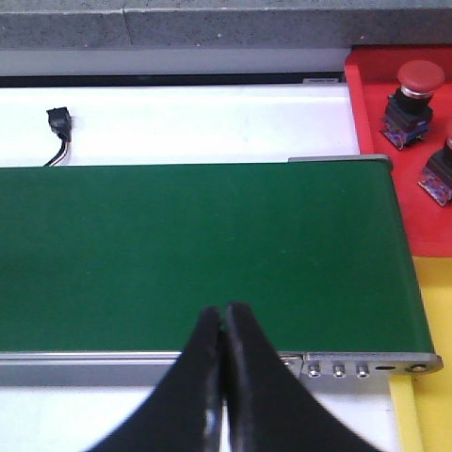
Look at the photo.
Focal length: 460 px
How far away along the pointing direction is the red button cap at (420, 75) from the gripper fingertips? In cm, please.
31.1cm

How far away along the pointing direction is the dark red mushroom-head push button at (408, 113) from the gripper fingertips? In cm, please.
32.6cm

In which lateral direction, left or right, does the dark red mushroom-head push button at (408, 113) sit relative to the gripper?
right

To get my fingers lined up with the red button cap at (420, 75), which way and how far do I move sideways? In cm, please.
right 16.1cm

Vertical misalignment, gripper frame, to the red button cap at (420, 75): how much and which way? In cm, please.
up 4.3cm

